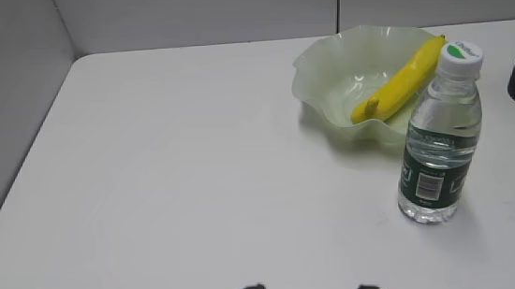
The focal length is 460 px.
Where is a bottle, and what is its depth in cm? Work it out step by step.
Position in the image: (444, 128)
Edges: (409, 121), (476, 142)
Size in pixels = sqrt((476 - 409)^2 + (142 - 121)^2) = 70 px
Real size ≈ 5.6 cm
Distance = focal length * real size / size in pixels = 460 * 5.6 / 70 = 36.8 cm
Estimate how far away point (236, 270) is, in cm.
41.9
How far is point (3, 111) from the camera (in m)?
0.52
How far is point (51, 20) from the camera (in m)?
0.64
